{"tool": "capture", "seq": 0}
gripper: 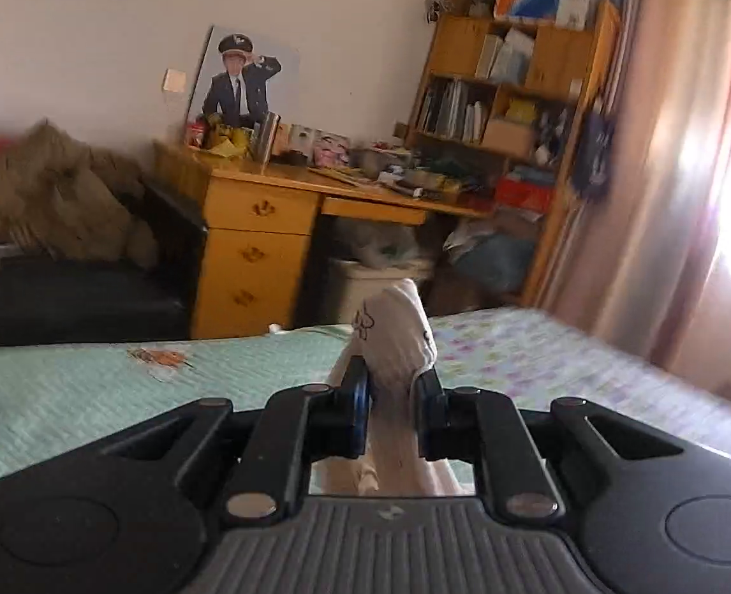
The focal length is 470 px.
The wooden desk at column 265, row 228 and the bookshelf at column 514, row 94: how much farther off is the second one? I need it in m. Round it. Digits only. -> 0.7
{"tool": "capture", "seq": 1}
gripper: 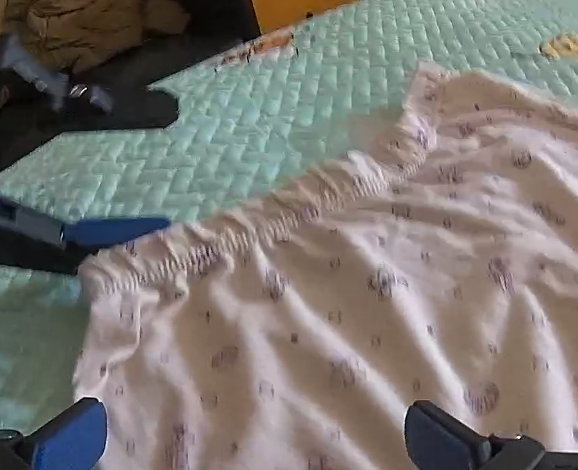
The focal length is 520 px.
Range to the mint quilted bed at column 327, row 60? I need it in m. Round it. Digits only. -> 0.5
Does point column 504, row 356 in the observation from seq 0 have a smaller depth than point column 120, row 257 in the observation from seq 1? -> no
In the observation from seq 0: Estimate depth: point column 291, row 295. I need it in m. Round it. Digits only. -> 1.7
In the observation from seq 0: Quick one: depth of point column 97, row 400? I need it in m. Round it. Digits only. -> 0.6
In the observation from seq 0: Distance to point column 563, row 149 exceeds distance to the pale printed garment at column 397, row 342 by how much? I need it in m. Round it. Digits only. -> 1.9
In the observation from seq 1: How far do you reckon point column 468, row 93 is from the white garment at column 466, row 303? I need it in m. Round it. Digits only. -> 0.2
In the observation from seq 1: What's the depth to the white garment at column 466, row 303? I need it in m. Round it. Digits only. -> 0.2
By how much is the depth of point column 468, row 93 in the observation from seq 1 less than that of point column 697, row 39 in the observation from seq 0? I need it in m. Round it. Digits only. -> 1.3
